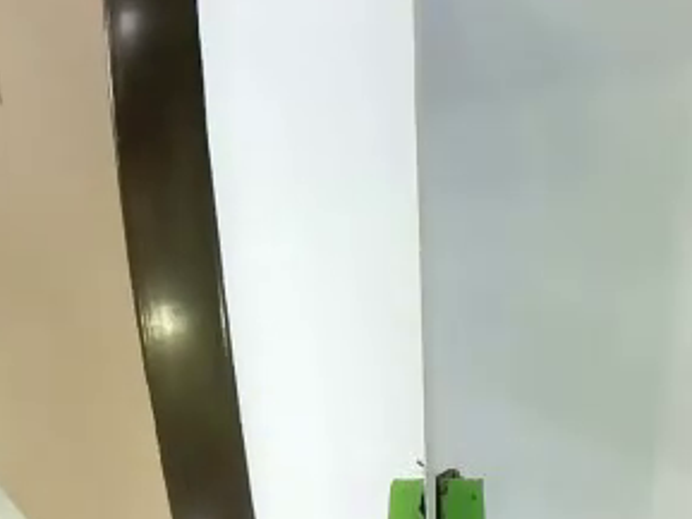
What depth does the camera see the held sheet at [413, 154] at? 21.7 cm
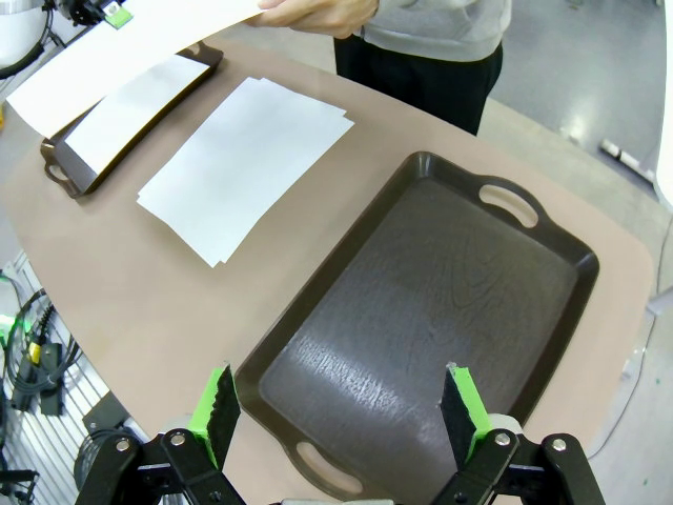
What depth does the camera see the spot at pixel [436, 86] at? 65.2 cm
